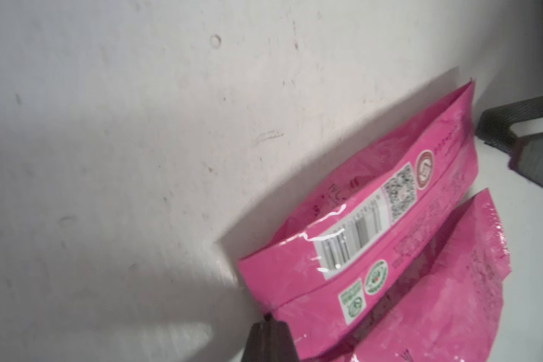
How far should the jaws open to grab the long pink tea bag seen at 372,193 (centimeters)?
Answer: About 3.6 centimeters
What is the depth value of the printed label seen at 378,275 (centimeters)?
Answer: About 11.7 centimeters
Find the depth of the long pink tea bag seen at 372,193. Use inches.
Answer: About 4.1 inches
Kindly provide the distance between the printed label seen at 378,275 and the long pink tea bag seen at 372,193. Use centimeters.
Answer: About 3.6 centimeters
